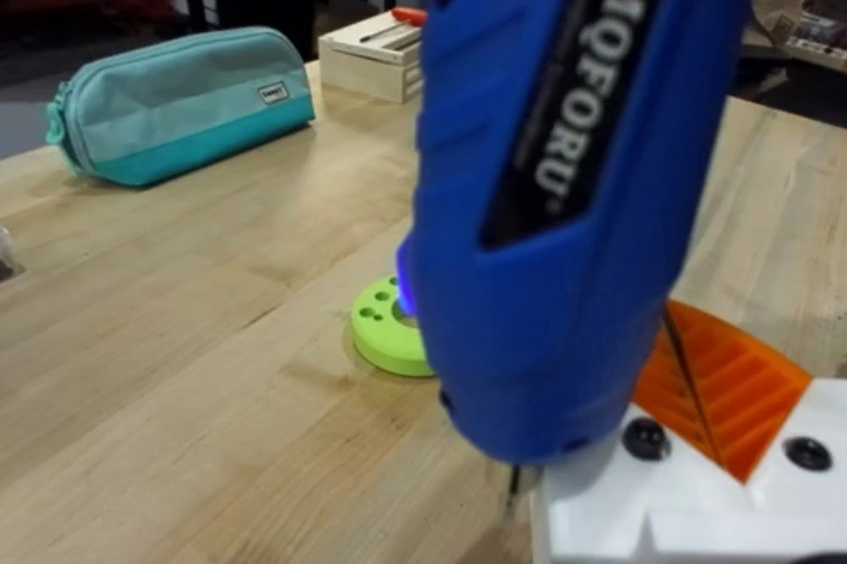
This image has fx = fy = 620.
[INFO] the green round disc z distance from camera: 39 centimeters.
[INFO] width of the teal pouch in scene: 11 centimeters.
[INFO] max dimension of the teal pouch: 23 centimeters.
